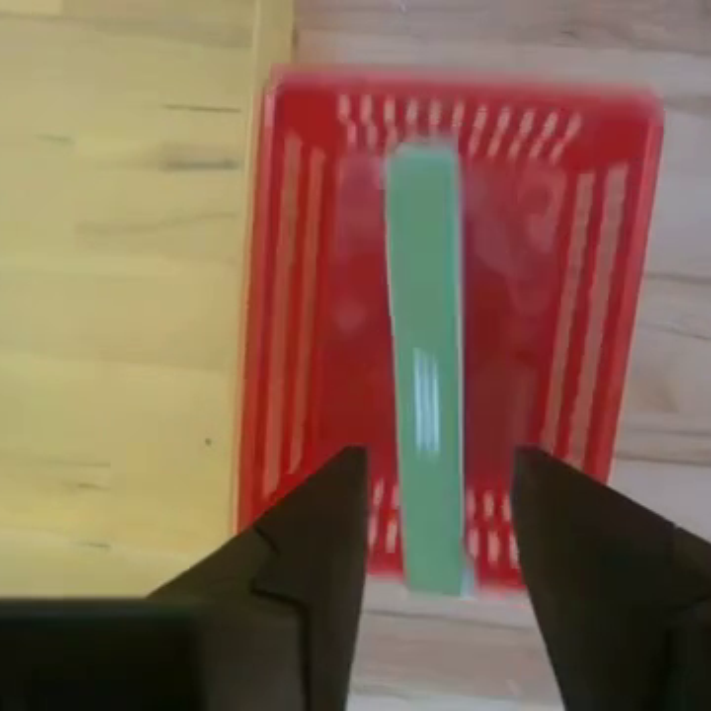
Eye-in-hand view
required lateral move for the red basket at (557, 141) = Right.
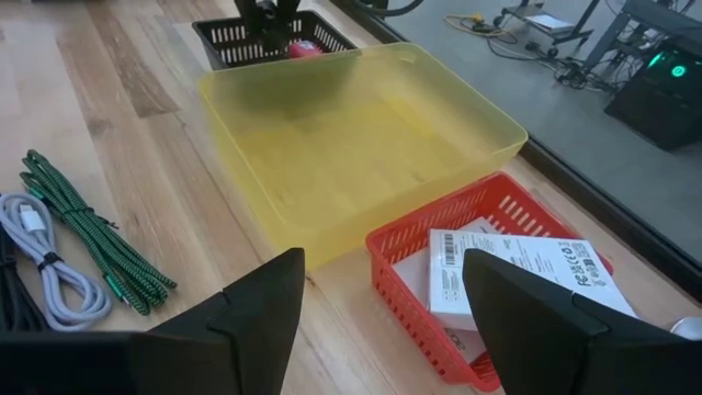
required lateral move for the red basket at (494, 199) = Right.
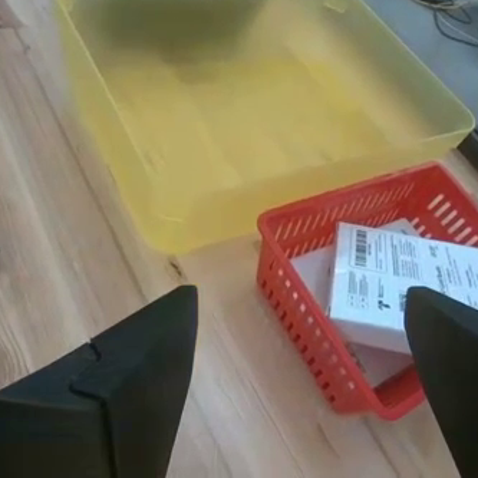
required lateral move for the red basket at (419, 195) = Right.
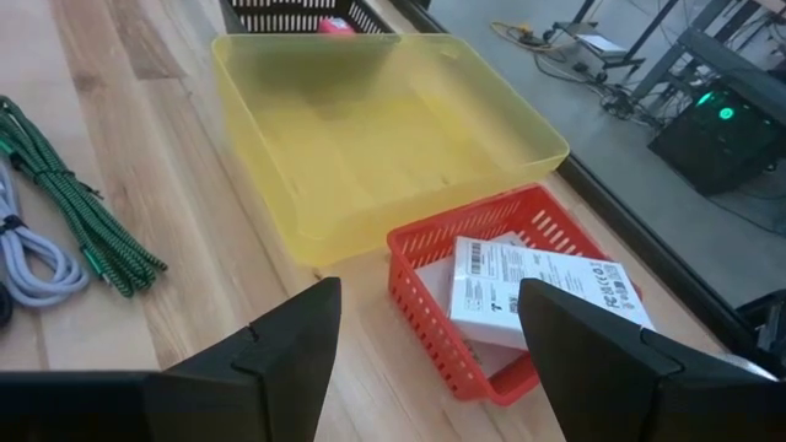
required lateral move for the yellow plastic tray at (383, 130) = Left.
